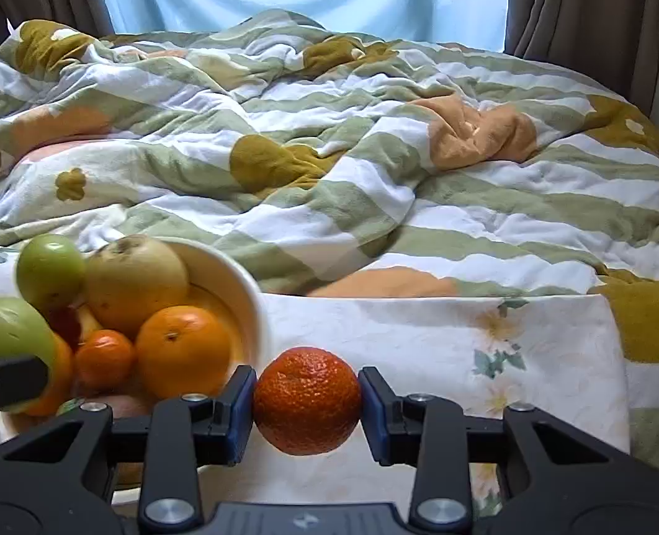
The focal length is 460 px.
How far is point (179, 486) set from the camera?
0.062 m

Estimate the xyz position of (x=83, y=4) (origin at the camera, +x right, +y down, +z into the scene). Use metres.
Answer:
(-0.781, -0.855, 1.162)

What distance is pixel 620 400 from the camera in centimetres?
23.8

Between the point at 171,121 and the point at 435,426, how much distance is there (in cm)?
84.0

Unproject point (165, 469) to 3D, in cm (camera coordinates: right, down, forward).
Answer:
(-2.6, 3.3, 6.7)

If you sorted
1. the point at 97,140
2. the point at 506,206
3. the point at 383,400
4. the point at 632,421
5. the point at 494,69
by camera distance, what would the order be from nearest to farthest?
the point at 383,400, the point at 632,421, the point at 506,206, the point at 97,140, the point at 494,69

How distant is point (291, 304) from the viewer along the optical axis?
0.340m

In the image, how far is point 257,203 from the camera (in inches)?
25.74

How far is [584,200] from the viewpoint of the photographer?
0.630 meters

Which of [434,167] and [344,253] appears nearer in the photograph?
[344,253]

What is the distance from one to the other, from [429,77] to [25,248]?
806mm

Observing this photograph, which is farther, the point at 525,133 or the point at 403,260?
the point at 525,133

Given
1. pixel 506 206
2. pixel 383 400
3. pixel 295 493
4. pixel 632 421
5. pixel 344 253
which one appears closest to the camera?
pixel 383 400

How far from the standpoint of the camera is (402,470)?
23.8cm

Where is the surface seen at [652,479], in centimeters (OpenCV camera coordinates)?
(5.3, 3.4, 5.6)

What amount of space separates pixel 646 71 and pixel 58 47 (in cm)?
145.2

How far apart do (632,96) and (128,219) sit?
1227 millimetres

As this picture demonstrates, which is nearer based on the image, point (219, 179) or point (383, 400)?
point (383, 400)

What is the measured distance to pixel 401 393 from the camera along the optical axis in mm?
269

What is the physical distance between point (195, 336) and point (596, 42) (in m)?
1.250

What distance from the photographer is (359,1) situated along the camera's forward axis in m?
1.211

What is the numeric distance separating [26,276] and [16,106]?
91.2 centimetres

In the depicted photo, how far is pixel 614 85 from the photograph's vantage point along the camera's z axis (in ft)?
3.383
